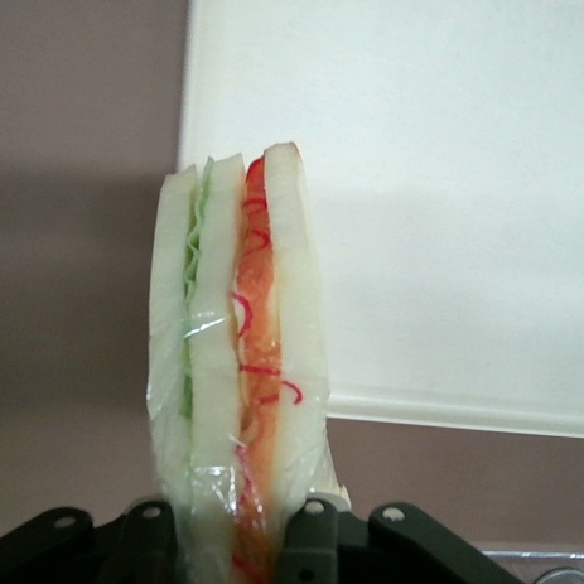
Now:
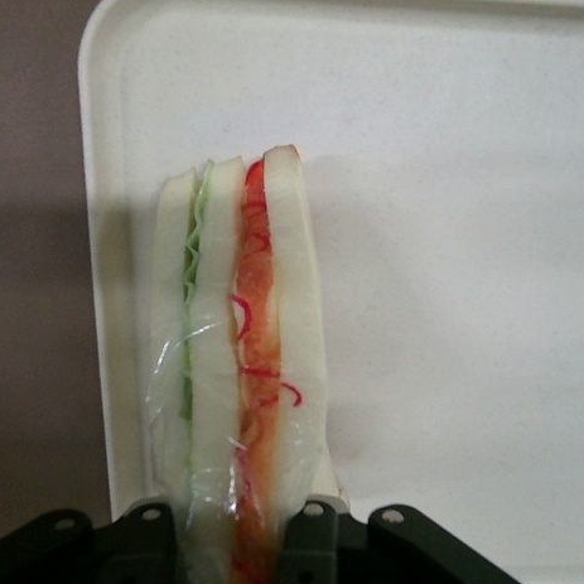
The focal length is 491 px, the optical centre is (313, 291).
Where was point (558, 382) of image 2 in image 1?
[506, 257]
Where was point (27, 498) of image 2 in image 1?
[102, 305]
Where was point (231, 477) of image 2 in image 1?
moved
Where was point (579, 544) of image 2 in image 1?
[507, 385]
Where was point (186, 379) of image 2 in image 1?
moved
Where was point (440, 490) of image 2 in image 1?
[413, 331]
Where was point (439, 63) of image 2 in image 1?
[451, 2]
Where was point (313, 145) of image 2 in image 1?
[354, 51]
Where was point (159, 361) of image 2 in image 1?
moved
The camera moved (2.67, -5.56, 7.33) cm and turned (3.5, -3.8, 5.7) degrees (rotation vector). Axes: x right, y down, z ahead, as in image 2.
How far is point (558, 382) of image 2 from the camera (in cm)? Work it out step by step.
In image 1: (506, 257)
Lens distortion: small
With the camera's turn undone = (506, 257) rotated by (-3.5, 3.8, -5.7) degrees = (541, 265)
Shift in y = 265 - 382 = -117 px
Pixels from centre = 265 - 291 = -26 px
Depth = (focal length * move down - pixels from centre * move ahead) / shift = (491 * (-5.56) - (-26) * 7.33) / (-117) = (-2729.96 - (-190.58)) / (-117) = -2539.38 / (-117) = 21.7 cm
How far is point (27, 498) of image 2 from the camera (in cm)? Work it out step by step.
In image 1: (102, 305)
Lens distortion: small
With the camera's turn undone = (102, 305) rotated by (-3.5, 3.8, -5.7) degrees = (142, 353)
Shift in y = 353 - 498 = -145 px
Pixels from centre = 353 - 291 = 62 px
Depth = (focal length * move down - pixels from centre * move ahead) / shift = (491 * (-5.56) - 62 * 7.33) / (-145) = (-2729.96 - 454.46) / (-145) = -3184.42 / (-145) = 22.0 cm
